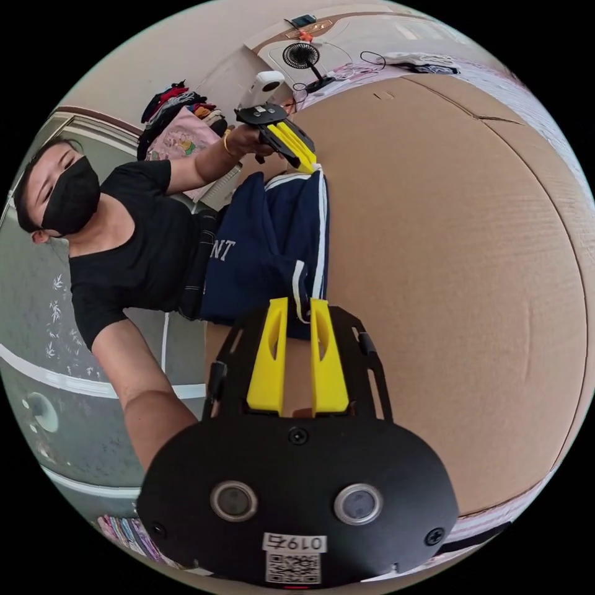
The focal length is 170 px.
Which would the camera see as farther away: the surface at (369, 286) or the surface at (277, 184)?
The surface at (277, 184) is the more distant one.
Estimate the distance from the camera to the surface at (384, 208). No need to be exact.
Somewhere near 21cm.
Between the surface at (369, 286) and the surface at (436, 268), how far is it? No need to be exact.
About 8cm, straight-line.
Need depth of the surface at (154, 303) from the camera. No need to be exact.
Somewhere near 43cm.
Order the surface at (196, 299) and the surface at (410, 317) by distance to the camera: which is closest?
The nearer one is the surface at (410, 317).
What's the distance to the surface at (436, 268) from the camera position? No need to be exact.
Depth: 16cm.
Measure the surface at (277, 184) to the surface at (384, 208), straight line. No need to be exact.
About 19cm.
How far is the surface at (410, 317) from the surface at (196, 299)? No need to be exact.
About 57cm apart.
